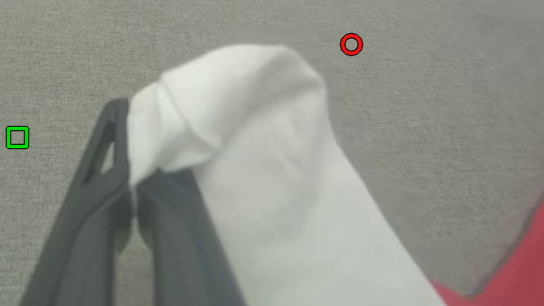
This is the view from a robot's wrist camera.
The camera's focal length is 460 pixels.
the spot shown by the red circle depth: 33.4 centimetres
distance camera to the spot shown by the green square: 20.2 centimetres
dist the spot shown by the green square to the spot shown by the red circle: 23.1 centimetres
